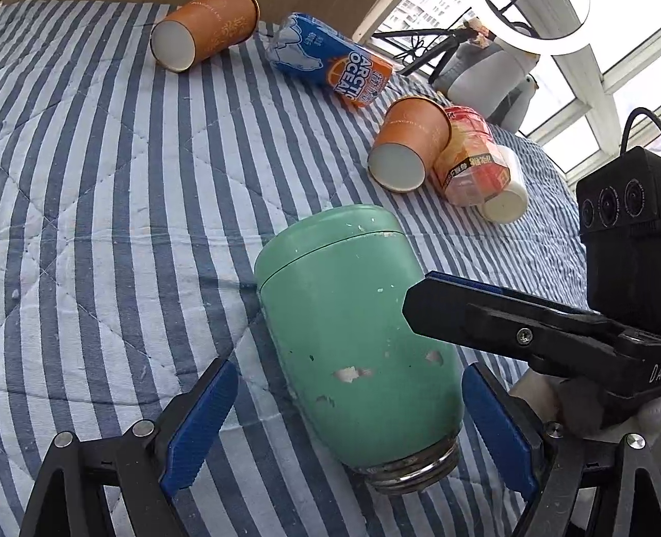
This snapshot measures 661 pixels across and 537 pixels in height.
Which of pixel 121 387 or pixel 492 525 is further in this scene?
pixel 492 525

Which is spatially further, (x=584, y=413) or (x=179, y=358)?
(x=179, y=358)

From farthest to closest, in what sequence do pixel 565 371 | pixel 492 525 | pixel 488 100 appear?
pixel 488 100, pixel 492 525, pixel 565 371

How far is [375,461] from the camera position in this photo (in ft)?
0.354

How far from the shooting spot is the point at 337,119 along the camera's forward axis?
289mm

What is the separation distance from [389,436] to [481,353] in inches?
6.75

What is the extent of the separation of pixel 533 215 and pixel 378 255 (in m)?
0.560

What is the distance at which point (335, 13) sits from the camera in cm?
35.7

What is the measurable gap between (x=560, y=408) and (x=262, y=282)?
14.5 cm

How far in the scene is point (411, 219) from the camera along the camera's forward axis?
0.275 m

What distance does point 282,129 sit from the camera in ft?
0.790

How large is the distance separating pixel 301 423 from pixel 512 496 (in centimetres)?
21.0

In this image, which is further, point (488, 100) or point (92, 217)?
point (488, 100)

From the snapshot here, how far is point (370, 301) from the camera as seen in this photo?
4.65 inches

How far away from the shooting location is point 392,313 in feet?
0.386

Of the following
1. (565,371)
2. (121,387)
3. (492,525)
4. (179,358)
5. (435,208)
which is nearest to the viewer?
(565,371)

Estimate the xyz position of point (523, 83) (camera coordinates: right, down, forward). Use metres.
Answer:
(0.494, -0.490, 0.614)

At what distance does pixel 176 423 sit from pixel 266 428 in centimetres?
6.9

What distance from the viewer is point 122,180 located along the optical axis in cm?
14.9

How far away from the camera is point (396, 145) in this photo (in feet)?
0.782

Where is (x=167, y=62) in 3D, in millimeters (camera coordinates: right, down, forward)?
(-140, -173, 201)

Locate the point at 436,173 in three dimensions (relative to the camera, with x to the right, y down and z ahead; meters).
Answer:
(0.116, -0.106, 0.327)

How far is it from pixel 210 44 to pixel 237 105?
0.206 ft
